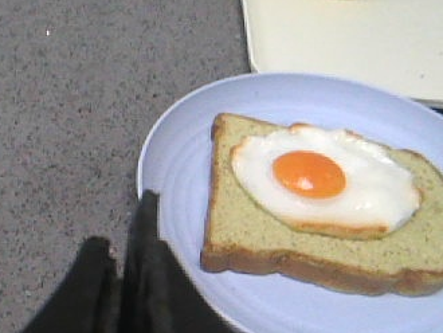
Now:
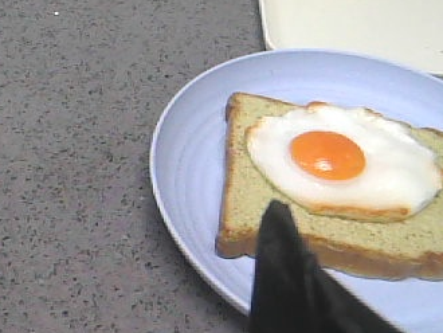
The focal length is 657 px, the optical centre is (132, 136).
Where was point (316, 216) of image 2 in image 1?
[297, 233]
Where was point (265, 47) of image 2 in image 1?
[250, 69]
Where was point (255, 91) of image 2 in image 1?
[240, 112]
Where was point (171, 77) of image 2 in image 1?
[158, 96]
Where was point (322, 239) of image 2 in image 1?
[303, 255]
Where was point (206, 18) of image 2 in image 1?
[193, 40]
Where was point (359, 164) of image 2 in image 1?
[339, 183]
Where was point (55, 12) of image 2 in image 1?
[47, 32]
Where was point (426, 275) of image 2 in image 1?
[403, 291]
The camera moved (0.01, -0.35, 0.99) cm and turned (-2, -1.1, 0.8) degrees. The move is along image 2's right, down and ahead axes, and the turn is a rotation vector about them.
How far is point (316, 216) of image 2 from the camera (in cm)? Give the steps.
Match in image 1: (297, 233)
Lens distortion: small
Without the rotation = (297, 233) rotated by (2, 1.1, -0.8) degrees = (311, 208)
Parallax in y = 208 - 216 = -8 px, too small to triangulate
Estimated depth: about 34.2 cm
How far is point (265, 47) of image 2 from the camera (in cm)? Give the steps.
Match in image 1: (250, 69)
Lens distortion: small
Without the rotation = (250, 69) rotated by (2, 1.1, -0.8) degrees = (262, 44)
Parallax in x = 262 - 265 = -3 px, too small to triangulate
Estimated depth: about 49.4 cm
